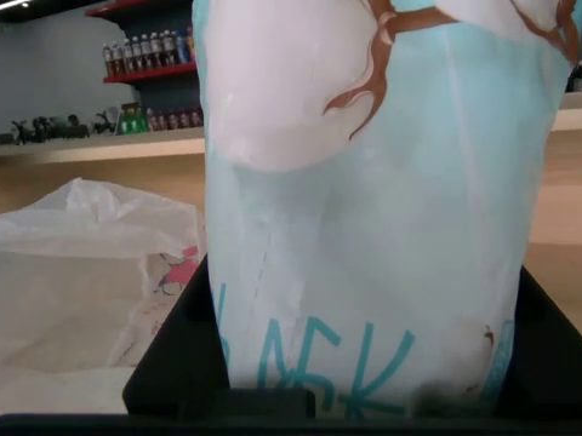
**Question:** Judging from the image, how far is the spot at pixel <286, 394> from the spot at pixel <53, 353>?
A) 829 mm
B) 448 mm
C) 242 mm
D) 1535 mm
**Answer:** B)

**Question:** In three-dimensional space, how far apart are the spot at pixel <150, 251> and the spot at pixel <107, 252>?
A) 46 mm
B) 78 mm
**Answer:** A)

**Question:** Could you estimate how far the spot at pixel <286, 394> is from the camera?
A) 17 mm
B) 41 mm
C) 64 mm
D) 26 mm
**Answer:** C)

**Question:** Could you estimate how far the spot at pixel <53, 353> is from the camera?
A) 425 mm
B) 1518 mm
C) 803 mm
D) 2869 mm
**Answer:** A)

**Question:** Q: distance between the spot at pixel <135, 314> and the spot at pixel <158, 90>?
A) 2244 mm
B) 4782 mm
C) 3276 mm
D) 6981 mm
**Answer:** A)

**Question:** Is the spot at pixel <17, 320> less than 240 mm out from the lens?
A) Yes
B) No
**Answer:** B)

